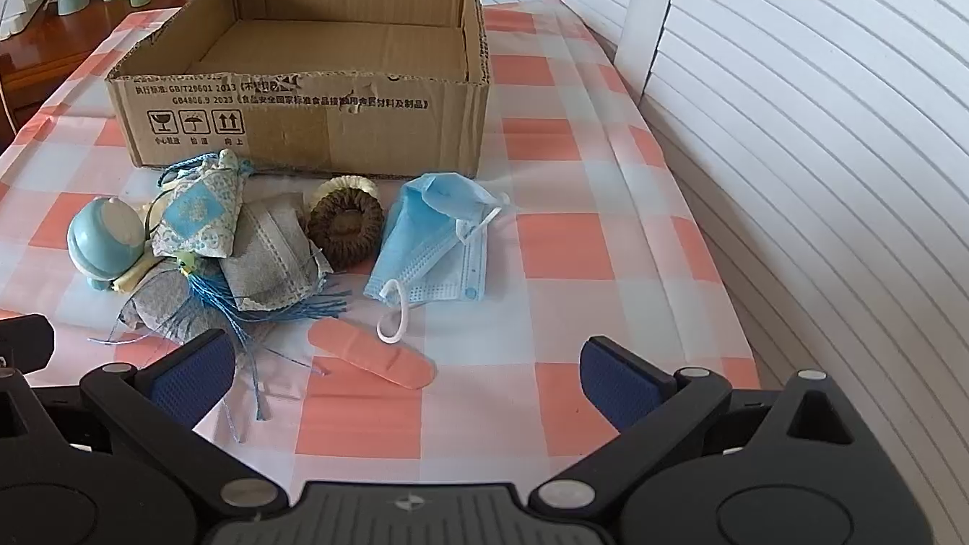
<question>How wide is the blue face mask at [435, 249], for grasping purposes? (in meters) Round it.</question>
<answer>About 0.06 meters across.</answer>
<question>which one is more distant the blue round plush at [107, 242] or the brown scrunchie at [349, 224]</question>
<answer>That's the brown scrunchie.</answer>
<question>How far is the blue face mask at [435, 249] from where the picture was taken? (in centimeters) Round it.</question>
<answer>It's roughly 30 centimeters from the lens.</answer>
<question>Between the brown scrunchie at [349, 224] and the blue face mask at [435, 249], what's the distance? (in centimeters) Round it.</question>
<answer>Roughly 5 centimeters in a straight line.</answer>
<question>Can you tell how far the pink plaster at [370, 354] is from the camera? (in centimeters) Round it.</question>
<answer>It's roughly 26 centimeters from the lens.</answer>
